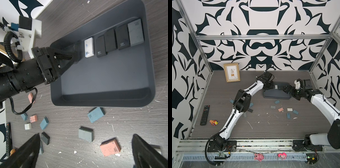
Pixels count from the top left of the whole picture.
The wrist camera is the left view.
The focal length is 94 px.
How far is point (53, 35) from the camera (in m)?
0.373
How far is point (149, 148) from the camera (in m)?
0.071
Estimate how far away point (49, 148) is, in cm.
37.4
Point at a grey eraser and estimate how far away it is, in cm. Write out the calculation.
Location: (135, 32)
Edges: (134, 21), (137, 44)
Size in the image = √((137 - 134)² + (44 - 21)²) = 23 px
Physical size ≈ 4.9 cm
Depth = focal length × physical size / size in the image = 94 × 4.9 / 23 = 20.0 cm
